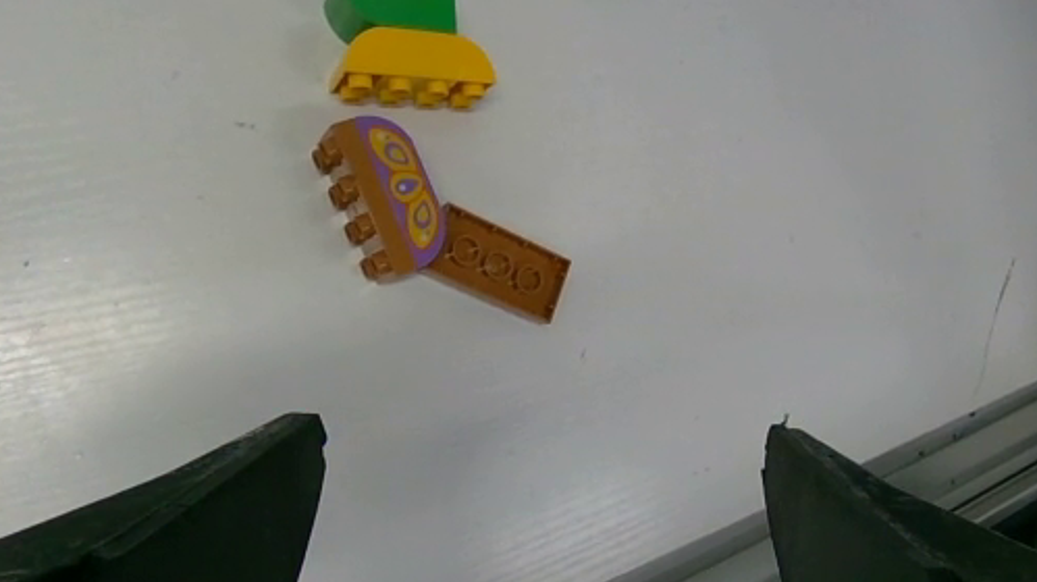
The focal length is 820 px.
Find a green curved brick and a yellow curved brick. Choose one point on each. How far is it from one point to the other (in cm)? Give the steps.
Green curved brick: at (360, 3), depth ~ 31.6 cm
Yellow curved brick: at (397, 65), depth ~ 32.2 cm
Difference across the image ~ 2.6 cm
Depth difference = 32.2 - 31.6 = 0.6 cm
Total distance = sqrt(difference across the image**2 + depth difference**2) = sqrt(2.6**2 + 0.6**2) = 2.7 cm
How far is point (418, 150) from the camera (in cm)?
35.7
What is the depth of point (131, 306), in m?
0.305
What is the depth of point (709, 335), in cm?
42.5
